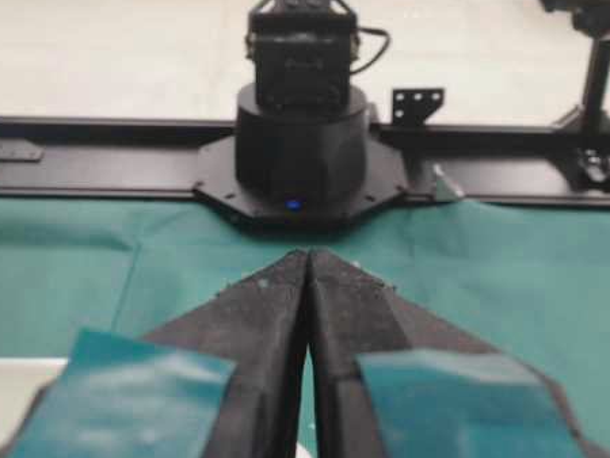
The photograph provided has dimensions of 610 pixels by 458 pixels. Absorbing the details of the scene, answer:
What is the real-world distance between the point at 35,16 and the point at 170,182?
3286 millimetres

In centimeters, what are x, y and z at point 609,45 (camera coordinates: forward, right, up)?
(91.4, 32.1, 19.4)

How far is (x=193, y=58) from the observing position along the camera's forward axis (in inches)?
133.75

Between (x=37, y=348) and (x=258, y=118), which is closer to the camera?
(x=37, y=348)

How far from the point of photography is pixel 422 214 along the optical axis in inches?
32.06

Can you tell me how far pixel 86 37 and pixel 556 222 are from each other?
3133 mm

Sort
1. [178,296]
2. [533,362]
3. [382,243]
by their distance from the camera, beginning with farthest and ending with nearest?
[382,243] > [178,296] > [533,362]

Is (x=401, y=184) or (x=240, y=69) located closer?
(x=401, y=184)

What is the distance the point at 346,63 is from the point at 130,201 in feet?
0.797

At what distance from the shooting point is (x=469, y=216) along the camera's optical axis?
804 mm

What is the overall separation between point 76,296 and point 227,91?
2475 mm

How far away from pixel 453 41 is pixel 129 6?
151.4 centimetres

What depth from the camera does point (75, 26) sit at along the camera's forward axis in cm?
374.2

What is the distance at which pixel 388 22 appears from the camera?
3.862 metres

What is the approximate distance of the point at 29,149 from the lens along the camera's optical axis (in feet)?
3.048

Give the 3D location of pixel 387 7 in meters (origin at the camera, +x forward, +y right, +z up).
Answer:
(4.068, 0.385, 1.041)

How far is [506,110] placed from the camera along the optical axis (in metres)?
2.974

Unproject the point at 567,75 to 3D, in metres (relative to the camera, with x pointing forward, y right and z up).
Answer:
(3.303, 0.998, 0.586)

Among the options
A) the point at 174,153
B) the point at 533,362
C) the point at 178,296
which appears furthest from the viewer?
the point at 174,153

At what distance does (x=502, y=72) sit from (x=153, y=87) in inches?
51.89

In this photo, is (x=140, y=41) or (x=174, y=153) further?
(x=140, y=41)

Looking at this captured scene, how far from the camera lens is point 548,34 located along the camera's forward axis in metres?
3.769

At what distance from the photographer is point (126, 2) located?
409.5 cm
